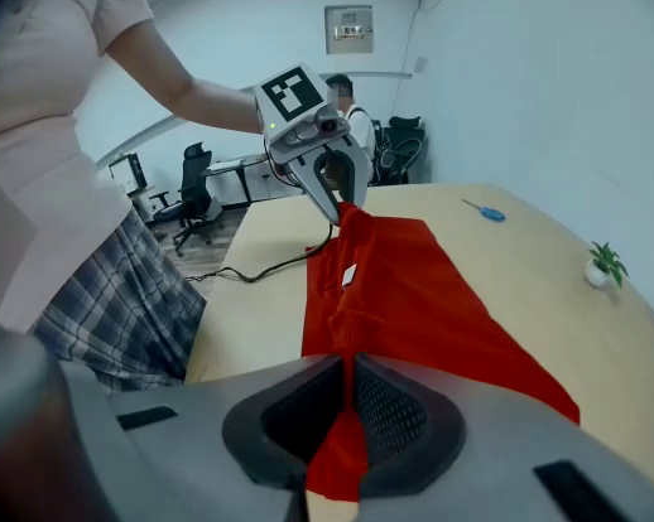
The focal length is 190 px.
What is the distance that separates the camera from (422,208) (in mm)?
473

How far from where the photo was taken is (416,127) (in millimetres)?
1521

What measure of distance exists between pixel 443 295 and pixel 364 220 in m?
0.16

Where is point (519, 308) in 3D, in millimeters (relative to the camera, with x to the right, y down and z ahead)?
(293, 74, 205)

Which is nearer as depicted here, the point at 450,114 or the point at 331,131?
the point at 331,131

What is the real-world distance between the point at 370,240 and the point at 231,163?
1846 mm

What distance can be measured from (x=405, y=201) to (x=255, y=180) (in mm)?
2314

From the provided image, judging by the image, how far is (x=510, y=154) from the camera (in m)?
0.62

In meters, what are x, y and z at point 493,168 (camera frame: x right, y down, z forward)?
(0.918, -0.531, 0.778)

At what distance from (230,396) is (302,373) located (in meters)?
0.03

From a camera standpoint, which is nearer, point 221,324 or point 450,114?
point 221,324

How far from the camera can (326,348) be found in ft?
0.69

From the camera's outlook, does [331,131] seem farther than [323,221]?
No

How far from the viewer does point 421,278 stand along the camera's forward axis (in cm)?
27.7

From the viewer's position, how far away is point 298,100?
6.79 inches

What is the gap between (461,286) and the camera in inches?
9.92

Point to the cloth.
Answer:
[345, 424]

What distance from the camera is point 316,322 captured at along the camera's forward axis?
0.794 feet
